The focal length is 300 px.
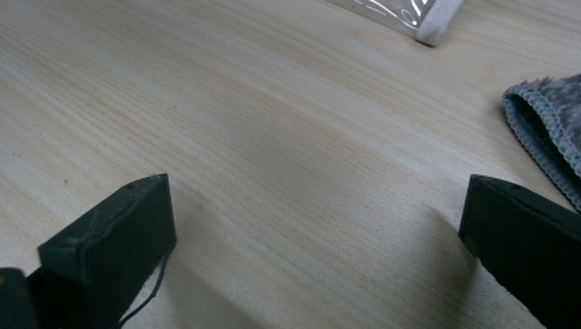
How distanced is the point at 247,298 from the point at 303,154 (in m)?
0.052

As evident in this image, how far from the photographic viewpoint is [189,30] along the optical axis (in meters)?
0.141

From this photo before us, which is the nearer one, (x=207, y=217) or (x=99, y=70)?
(x=207, y=217)

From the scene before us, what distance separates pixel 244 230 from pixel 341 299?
0.037 meters

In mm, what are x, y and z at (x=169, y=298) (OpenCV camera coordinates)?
(-36, 40, 88)

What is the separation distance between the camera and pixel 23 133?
115 millimetres

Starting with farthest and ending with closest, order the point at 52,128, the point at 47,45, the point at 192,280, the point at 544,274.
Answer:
the point at 47,45 → the point at 52,128 → the point at 192,280 → the point at 544,274

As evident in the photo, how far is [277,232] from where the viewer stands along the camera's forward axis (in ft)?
0.319

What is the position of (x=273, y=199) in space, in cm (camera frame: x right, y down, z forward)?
(-0.6, 1.2, 10.3)

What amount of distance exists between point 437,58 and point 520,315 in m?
0.103

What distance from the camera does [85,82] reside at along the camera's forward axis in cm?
12.6

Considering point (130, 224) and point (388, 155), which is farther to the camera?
point (388, 155)

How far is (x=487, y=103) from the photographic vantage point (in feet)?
0.396

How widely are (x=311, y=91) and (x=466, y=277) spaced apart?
0.283 ft

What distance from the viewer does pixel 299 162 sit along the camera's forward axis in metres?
0.109

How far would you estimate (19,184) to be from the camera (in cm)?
10.5

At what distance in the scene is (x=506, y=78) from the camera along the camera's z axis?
127mm
